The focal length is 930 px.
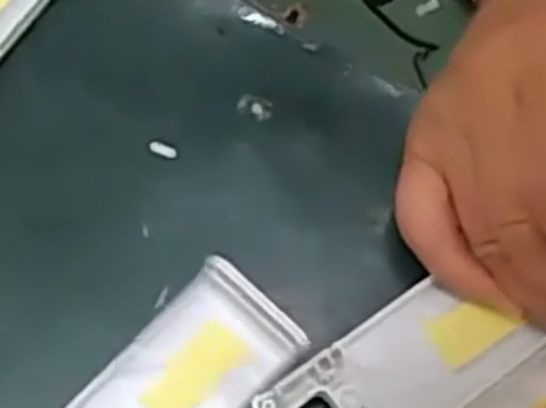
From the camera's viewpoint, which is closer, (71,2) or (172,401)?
(172,401)

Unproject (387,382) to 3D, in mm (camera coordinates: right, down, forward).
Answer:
(36, 55, 284)

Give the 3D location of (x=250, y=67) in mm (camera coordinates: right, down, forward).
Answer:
(-8, -47, 328)

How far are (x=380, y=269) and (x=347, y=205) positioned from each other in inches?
0.99

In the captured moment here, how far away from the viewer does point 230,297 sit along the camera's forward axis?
0.941 ft

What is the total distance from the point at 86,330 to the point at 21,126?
73 millimetres

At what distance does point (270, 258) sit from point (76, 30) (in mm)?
106

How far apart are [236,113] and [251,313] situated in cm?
7.4

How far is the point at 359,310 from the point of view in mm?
292

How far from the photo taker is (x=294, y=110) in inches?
12.76

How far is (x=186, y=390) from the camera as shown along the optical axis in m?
0.278

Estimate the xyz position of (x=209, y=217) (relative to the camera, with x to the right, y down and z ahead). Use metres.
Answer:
(-0.021, 0.005, 0.307)

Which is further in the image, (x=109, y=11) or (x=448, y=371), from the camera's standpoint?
(x=109, y=11)

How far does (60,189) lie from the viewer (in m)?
0.306

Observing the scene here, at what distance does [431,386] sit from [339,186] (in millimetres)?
74

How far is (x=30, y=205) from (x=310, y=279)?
0.095 m

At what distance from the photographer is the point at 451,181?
281 mm

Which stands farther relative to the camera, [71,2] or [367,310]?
[71,2]

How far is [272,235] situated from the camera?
0.305 m

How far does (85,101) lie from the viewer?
31.7 cm

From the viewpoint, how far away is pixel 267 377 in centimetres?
27.8
